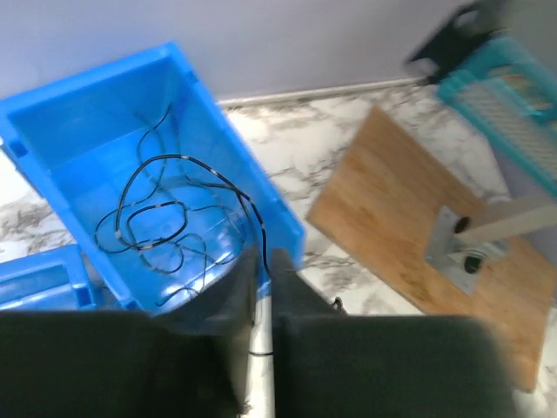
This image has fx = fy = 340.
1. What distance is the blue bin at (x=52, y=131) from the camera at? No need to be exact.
27 centimeters
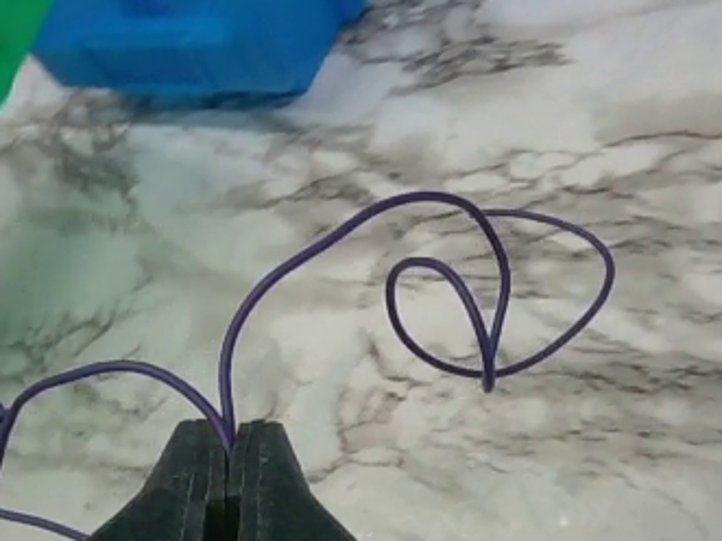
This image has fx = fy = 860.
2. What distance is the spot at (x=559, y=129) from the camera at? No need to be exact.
33 centimeters
